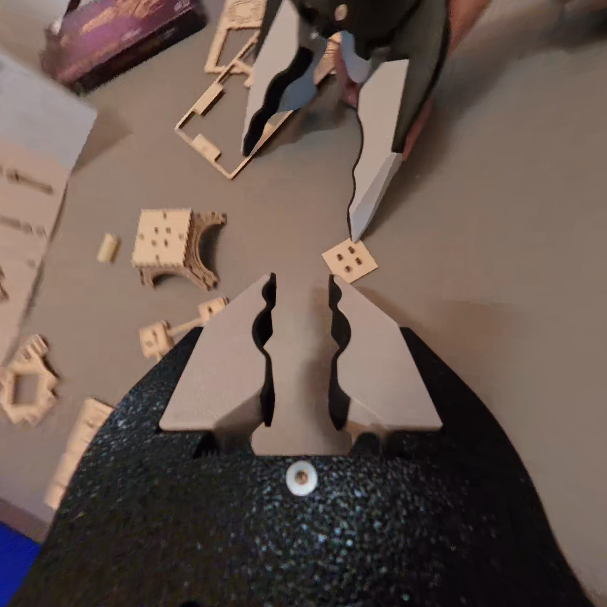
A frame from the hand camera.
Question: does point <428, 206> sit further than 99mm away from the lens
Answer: yes

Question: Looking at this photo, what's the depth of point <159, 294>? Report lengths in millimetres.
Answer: approx. 229mm

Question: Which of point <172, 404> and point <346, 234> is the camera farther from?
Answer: point <346, 234>

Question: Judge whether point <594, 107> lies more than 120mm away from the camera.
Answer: yes

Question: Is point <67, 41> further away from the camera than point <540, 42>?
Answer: yes

